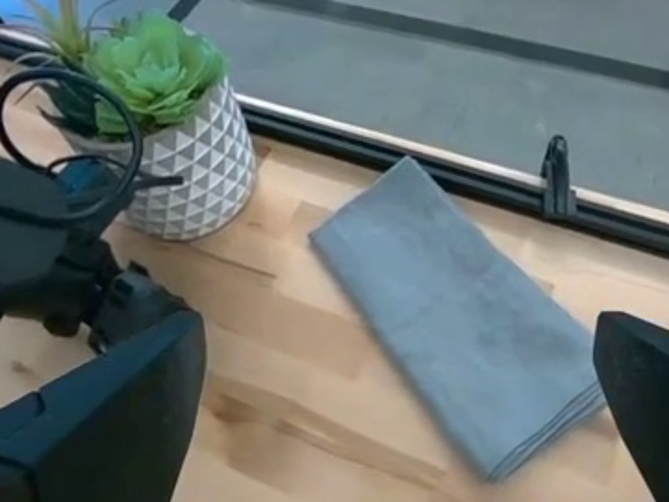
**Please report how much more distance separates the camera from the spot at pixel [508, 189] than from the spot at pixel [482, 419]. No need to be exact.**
about 9cm

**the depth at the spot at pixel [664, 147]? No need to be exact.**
about 154cm

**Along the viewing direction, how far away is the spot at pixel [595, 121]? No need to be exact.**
about 161cm

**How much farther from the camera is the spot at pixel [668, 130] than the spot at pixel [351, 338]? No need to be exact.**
about 111cm

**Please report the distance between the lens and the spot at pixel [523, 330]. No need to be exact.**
about 44cm

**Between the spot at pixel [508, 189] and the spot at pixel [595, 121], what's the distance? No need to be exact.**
about 128cm

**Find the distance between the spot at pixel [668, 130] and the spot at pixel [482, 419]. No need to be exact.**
about 147cm

